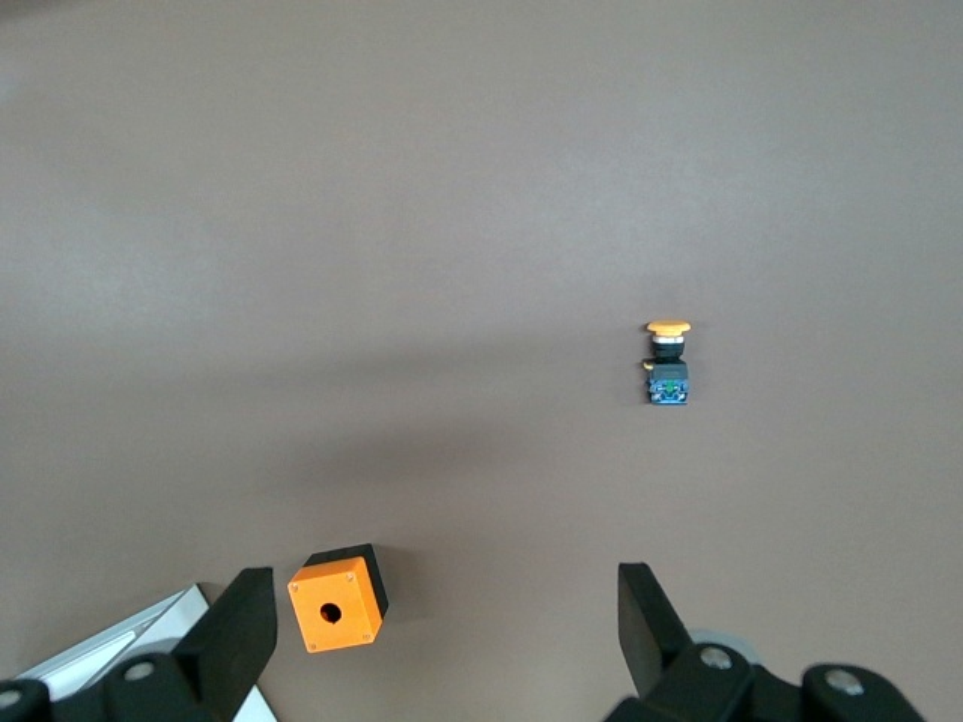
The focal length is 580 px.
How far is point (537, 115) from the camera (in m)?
0.548
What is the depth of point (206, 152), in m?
0.583
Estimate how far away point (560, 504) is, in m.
0.604
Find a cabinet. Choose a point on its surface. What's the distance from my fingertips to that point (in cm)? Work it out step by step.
Where the fingertips would meet: pixel (446, 575), depth ≈ 16.4 cm
Cabinet: pixel (337, 599), depth ≈ 57.5 cm
Ahead = object depth − fingertip depth = 57.5 − 16.4 = 41.1 cm
Right of the fingertips ≈ -13.5 cm
Down from the fingertips ≈ 17.4 cm
Total distance = √(ahead² + right² + down²) = √(41.1² + (-13.5)² + 17.4²) = 46.6 cm
